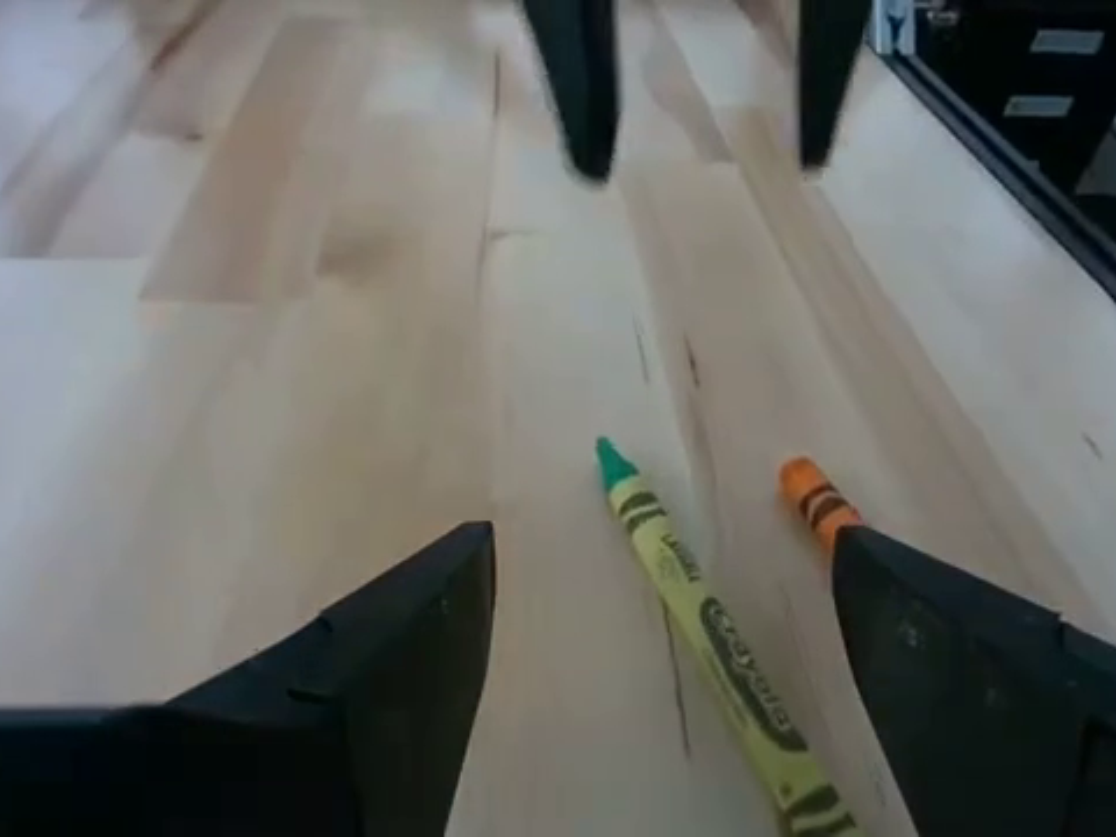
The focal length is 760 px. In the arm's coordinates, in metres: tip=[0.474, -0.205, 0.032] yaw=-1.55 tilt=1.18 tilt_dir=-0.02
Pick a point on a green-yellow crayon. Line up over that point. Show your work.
Green-yellow crayon: pixel (714, 626)
Going straight down, the gripper lands at: (642, 665)
Gap right in the image ~ 0.012 m
Gap up in the image ~ 0.005 m
Image right, in the arm's axes = (cos(yaw), sin(yaw)) = (cos(-1.55), sin(-1.55)) = (0.021, -1.000)
Image up, in the arm's axes = (-sin(yaw), cos(yaw)) = (1.000, 0.021)
Move = gap right * image right + gap up * image up = 0.012 * (0.021, -1.000) + 0.005 * (1.000, 0.021) = (0.005, -0.012) m
Target = tip + move = (0.474, -0.205) + (0.005, -0.012) = (0.479, -0.217) m
Length of the move = sqrt(0.005**2 + (-0.012)**2) = 0.013 m
Lined up to begin with (within 0.02 m)? 0.013 < 0.02, so yes
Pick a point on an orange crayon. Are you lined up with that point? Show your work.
Orange crayon: pixel (812, 496)
Going straight down, the gripper lands at: (642, 665)
Gap right in the image ~ 0.037 m
Gap up in the image ~ 0.037 m
Image right, in the arm's axes = (cos(yaw), sin(yaw)) = (cos(-1.55), sin(-1.55)) = (0.021, -1.000)
Image up, in the arm's axes = (-sin(yaw), cos(yaw)) = (1.000, 0.021)
Move = gap right * image right + gap up * image up = 0.037 * (0.021, -1.000) + 0.037 * (1.000, 0.021) = (0.038, -0.036) m
Target = tip + move = (0.474, -0.205) + (0.038, -0.036) = (0.512, -0.241) m
Length of the move = sqrt(0.038**2 + (-0.036)**2) = 0.052 m
Lined up (within 0.02 m)? 0.052 >= 0.02, so no
